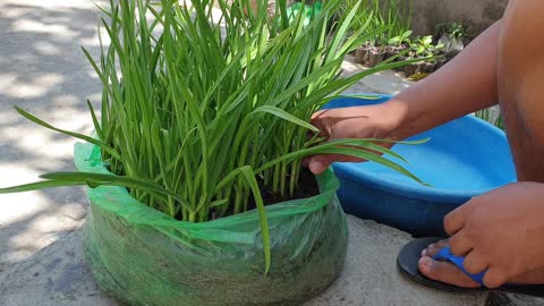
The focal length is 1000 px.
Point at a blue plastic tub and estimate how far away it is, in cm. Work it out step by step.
Location: (435, 163)
Opposite edges: (338, 195), (510, 154)
Size in pixels = √((510 - 338)² + (195 - 154)²) = 177 px
Actual size ≈ 39.5 cm
Depth = focal length × actual size / size in pixels = 1000 × 39.5 / 177 = 223.2 cm
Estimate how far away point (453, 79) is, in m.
1.784
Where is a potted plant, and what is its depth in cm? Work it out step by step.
Location: (451, 37)
Opposite edges: (449, 23), (455, 56)
Size in pixels = √((455 - 449)² + (56 - 23)²) = 34 px
Actual size ≈ 10.9 cm
Depth = focal length × actual size / size in pixels = 1000 × 10.9 / 34 = 320.6 cm
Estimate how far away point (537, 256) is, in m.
1.508
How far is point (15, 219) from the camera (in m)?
1.927
